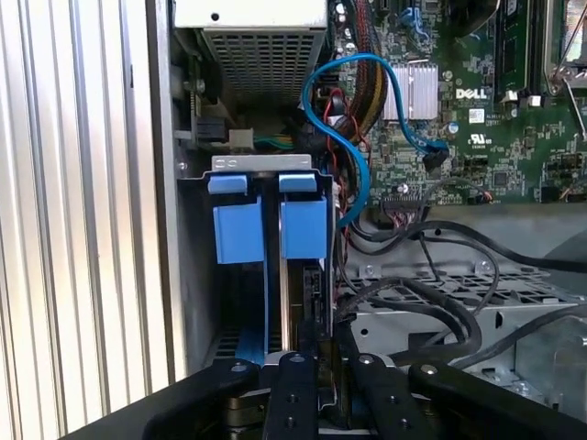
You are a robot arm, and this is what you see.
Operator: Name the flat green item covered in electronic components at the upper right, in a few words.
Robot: A computer circuit board
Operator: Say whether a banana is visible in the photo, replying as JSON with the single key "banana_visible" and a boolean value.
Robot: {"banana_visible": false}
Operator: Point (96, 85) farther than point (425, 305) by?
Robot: Point (96, 85) is farther by 2.4 inches.
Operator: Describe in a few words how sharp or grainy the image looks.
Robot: Slightly soft and grainy
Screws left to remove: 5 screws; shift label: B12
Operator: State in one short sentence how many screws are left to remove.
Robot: There are 5 screws left to remove.
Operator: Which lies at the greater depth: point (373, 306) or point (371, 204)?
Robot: Point (371, 204) is deeper.
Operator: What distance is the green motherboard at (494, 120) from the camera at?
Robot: The camera is 11.9 inches from the green motherboard at (494, 120).
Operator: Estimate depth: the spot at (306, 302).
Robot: 6.8 inches, roughly.
